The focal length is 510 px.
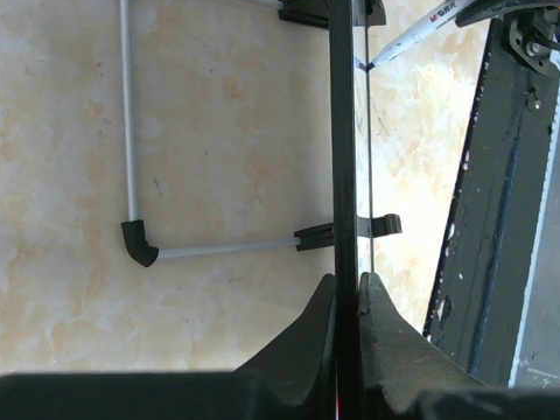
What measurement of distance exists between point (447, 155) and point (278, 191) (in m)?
0.168

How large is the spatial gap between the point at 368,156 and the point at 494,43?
0.194 metres

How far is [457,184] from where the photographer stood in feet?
1.348

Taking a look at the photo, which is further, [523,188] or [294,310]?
[523,188]

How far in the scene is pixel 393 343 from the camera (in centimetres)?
8.9

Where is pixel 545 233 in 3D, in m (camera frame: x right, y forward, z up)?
(0.265, 0.472, -0.024)

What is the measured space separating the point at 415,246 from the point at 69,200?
9.55 inches

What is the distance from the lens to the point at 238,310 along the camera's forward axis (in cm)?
30.3

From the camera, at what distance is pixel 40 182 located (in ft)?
0.833

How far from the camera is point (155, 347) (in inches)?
10.92

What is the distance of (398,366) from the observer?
78 millimetres

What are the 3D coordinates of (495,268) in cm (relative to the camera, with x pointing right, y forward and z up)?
(19.1, 42.6, -5.2)

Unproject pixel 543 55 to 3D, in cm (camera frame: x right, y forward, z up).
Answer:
(26.5, 47.8, 15.7)

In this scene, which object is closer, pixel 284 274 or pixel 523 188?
pixel 284 274

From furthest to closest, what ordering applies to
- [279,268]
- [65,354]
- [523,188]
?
[523,188] → [279,268] → [65,354]

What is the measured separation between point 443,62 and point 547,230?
206 millimetres

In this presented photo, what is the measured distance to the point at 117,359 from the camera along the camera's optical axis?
268 mm

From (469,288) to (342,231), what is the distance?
331 millimetres

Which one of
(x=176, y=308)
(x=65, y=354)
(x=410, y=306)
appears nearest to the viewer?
(x=65, y=354)

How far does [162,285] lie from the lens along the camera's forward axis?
28.1 cm

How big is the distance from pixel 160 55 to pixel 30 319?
148mm

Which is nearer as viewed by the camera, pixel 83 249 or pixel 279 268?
pixel 83 249

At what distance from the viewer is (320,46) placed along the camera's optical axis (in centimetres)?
34.1
